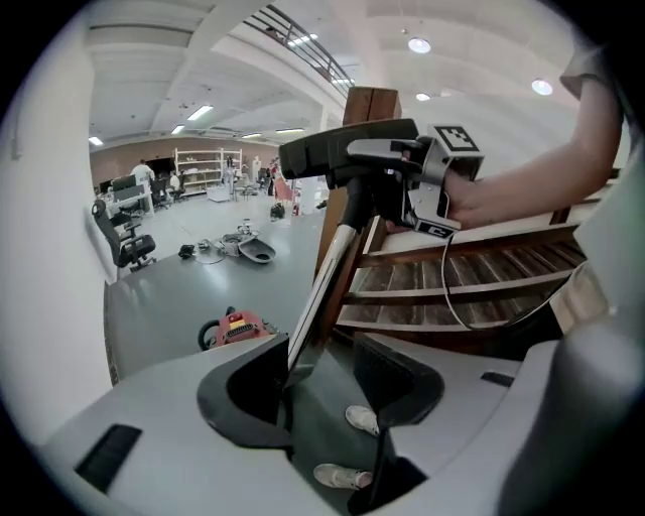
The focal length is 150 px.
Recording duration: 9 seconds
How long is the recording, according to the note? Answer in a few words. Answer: 9 seconds
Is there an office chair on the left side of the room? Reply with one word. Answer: Yes
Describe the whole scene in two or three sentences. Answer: A gripper with black-tipped jaws is in the foreground, and beyond it a person's hand holds a black and silver device near a dark wooden slatted piece of furniture. A black vacuum-like head on a pale tube is in front of the wood. Behind is a large white-walled room with a grey floor, office chairs, shelving, and a red and black object on the floor.
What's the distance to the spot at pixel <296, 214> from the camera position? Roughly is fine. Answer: around 3.64 m
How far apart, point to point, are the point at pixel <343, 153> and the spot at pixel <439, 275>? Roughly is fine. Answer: around 1.47 m
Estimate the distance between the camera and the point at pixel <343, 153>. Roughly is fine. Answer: around 0.21 m
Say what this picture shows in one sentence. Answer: It shows a gripper's view of a person holding a device beside slatted wooden furniture in a large, bright indoor workspace.
